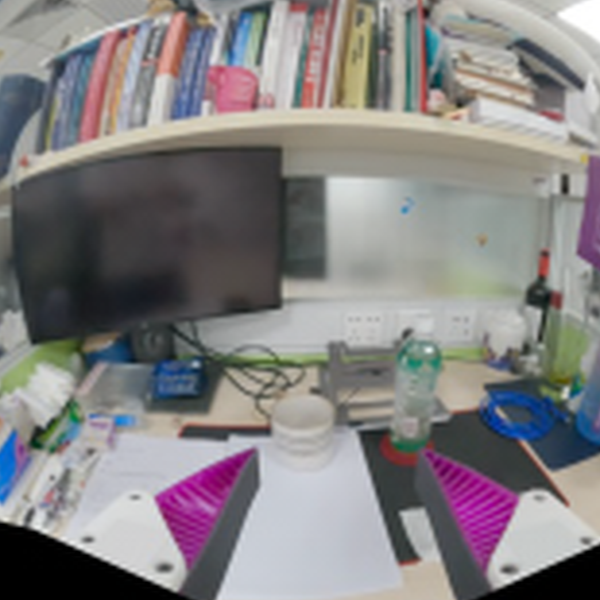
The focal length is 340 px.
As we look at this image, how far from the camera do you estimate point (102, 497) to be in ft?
1.185

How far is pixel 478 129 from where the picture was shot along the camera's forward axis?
397 mm

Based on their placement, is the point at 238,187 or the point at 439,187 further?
the point at 439,187

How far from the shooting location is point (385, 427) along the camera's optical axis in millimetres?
527

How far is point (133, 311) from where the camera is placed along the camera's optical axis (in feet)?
1.936

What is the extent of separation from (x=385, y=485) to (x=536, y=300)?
1.828 feet

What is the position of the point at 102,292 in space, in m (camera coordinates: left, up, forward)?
(0.373, 0.020, 0.559)

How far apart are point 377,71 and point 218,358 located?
2.143ft

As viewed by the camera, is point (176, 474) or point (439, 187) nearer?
point (176, 474)

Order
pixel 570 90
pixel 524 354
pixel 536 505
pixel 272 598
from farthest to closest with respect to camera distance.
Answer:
1. pixel 524 354
2. pixel 570 90
3. pixel 272 598
4. pixel 536 505

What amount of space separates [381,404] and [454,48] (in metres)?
0.638

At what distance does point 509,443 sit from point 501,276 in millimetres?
431

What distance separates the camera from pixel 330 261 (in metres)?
0.726

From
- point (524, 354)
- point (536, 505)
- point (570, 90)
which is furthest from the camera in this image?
point (524, 354)

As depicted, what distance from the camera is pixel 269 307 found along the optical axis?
676 millimetres

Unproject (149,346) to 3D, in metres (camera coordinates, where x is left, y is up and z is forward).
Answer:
(0.335, -0.097, 0.690)

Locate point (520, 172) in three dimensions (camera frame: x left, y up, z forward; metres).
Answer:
(-0.498, 0.307, 0.619)

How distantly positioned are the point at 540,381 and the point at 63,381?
0.986m

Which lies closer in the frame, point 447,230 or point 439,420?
point 439,420

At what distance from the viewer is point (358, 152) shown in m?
0.641

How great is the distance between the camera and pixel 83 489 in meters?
0.367

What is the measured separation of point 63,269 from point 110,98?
0.325 metres

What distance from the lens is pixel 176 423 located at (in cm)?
55.6
